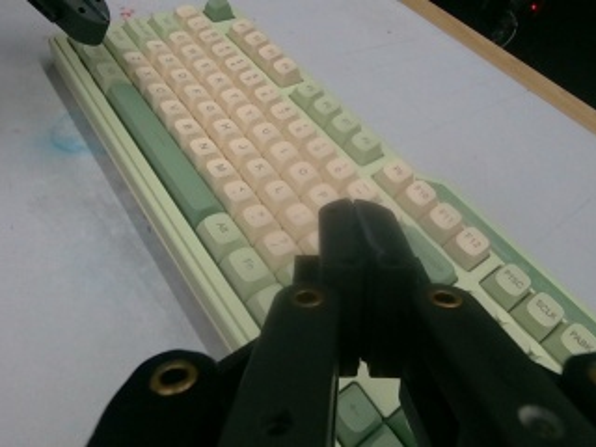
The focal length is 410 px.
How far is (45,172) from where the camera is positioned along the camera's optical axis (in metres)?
0.237

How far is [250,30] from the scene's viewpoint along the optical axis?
0.302m

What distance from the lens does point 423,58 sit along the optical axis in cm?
40.6

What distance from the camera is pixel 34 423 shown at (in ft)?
0.523

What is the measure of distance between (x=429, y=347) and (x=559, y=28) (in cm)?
198.3

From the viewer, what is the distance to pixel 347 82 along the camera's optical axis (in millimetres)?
353

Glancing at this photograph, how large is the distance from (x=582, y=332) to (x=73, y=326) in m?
0.229

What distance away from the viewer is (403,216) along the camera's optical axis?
21.5 cm

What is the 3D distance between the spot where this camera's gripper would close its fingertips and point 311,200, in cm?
10.5

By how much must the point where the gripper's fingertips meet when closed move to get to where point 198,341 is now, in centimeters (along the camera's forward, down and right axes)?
(7.7, 4.8, -6.0)

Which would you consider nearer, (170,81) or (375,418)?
(375,418)

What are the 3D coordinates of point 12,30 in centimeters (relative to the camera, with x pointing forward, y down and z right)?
(31.6, -14.6, -21.6)

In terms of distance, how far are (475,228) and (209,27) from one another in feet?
0.777

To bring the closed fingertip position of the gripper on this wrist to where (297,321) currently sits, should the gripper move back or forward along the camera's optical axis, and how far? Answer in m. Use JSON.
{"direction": "back", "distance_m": 0.044}

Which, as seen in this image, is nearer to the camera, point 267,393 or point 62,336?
point 267,393

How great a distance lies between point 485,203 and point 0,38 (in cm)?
37.4

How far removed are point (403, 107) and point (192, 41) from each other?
0.175 metres

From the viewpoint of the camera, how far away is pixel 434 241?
0.686ft

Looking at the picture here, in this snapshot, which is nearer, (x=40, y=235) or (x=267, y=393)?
(x=267, y=393)

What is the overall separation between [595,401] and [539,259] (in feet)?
0.769

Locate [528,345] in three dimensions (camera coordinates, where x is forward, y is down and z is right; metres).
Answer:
(0.172, 0.054, 0.101)

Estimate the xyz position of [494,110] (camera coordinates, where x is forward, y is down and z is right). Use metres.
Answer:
(0.364, -0.104, 0.182)

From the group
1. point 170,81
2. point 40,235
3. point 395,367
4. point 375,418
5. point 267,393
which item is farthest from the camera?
point 170,81

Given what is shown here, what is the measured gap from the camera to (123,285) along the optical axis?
0.200 metres

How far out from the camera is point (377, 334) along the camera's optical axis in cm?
8.1

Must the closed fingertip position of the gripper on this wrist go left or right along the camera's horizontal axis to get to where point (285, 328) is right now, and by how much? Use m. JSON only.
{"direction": "left", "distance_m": 0.017}

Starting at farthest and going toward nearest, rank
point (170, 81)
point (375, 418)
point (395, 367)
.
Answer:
1. point (170, 81)
2. point (375, 418)
3. point (395, 367)
